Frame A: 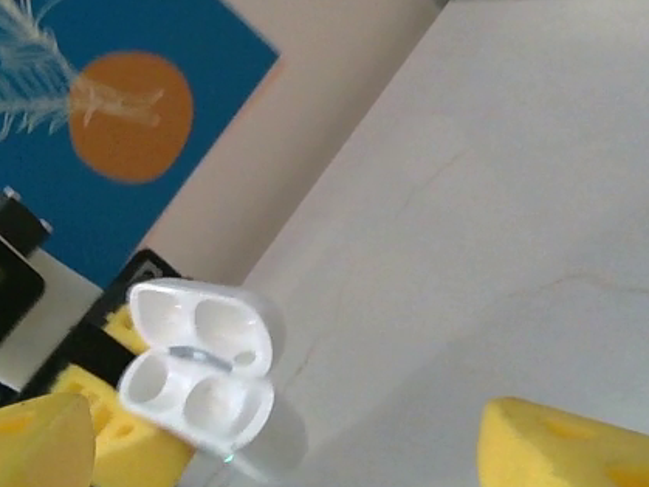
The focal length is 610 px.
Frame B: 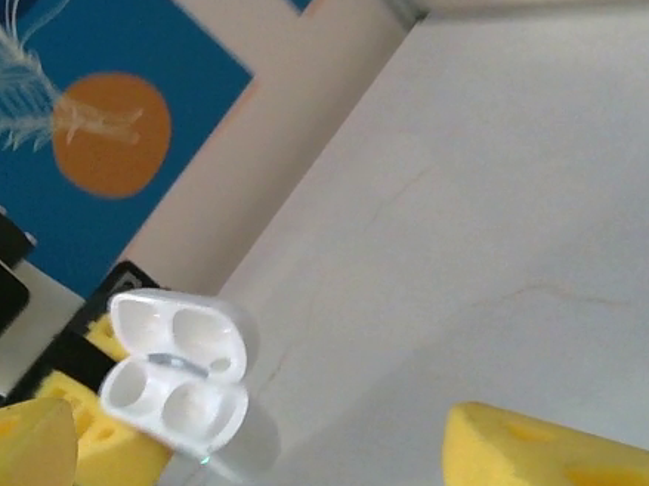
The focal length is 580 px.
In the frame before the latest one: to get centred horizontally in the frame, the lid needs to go right.
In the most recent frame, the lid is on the left.
